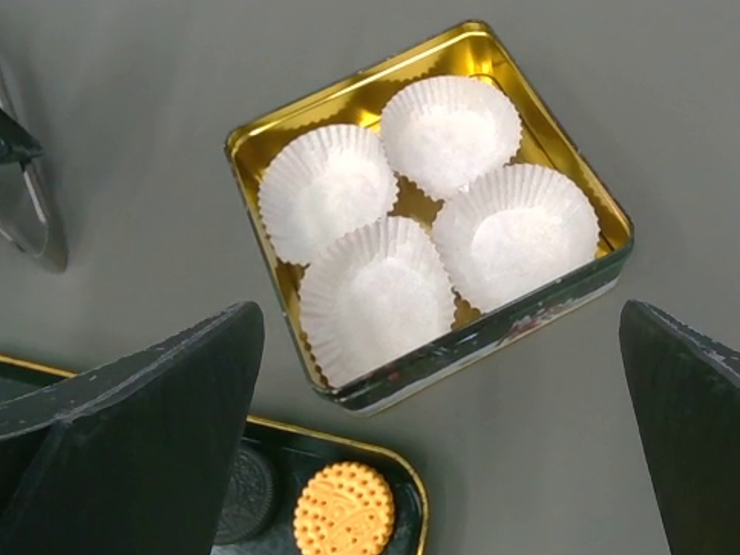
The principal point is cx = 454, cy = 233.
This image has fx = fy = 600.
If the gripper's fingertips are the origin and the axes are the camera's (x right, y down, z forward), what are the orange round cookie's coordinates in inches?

-1.9, 4.4, 5.3

